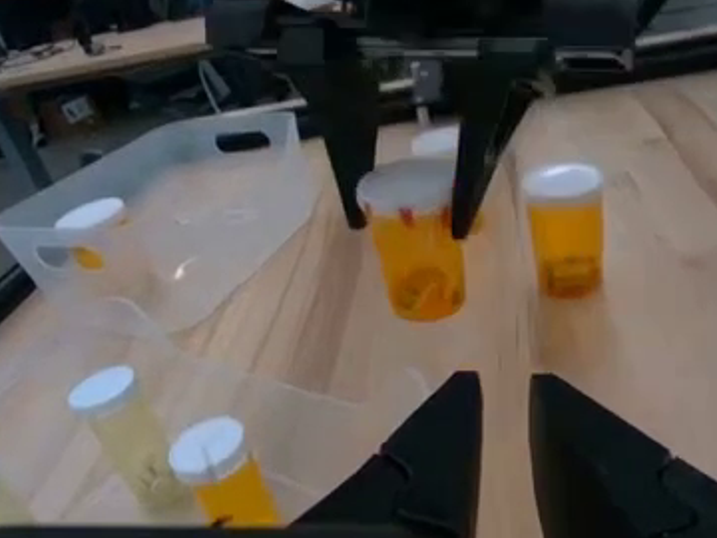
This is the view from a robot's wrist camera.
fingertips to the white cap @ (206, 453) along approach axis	9.2 centimeters
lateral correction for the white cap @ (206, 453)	Left
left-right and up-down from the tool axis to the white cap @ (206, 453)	9.6 centimeters to the left / 7.0 centimeters down
